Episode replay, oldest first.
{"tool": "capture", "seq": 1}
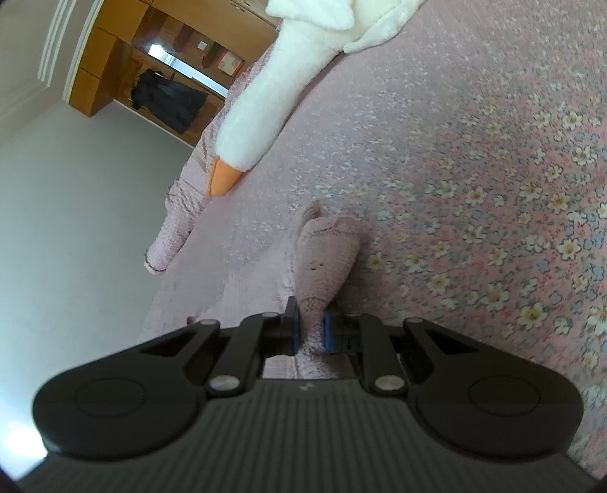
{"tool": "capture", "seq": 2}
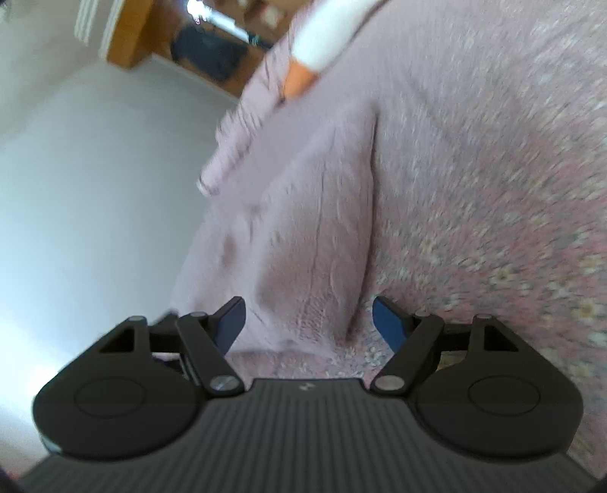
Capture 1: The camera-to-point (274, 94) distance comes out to 536 mm.
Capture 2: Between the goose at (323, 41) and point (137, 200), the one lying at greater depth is point (137, 200).
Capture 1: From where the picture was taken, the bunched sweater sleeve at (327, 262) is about 141 mm away.
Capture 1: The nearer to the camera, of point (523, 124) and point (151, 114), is point (523, 124).
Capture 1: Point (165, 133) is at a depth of 3175 mm.
